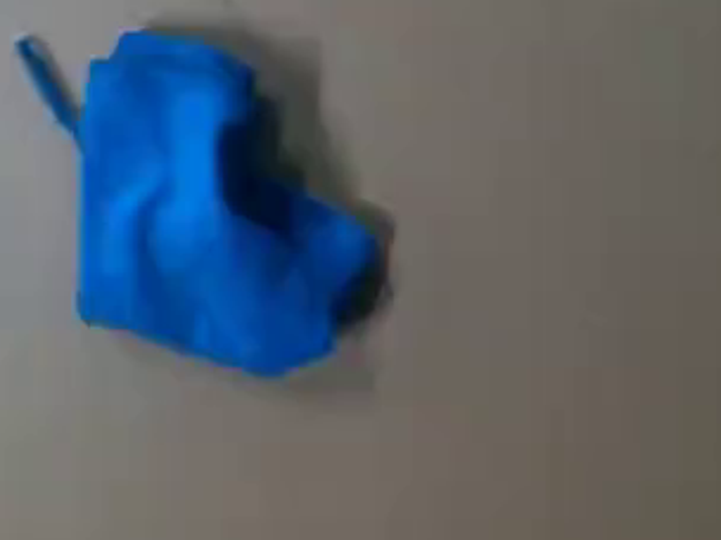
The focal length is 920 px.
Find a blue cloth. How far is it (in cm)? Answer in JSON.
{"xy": [202, 230], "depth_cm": 38.2}
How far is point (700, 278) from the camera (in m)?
0.423
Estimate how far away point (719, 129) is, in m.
0.400
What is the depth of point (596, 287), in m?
0.428
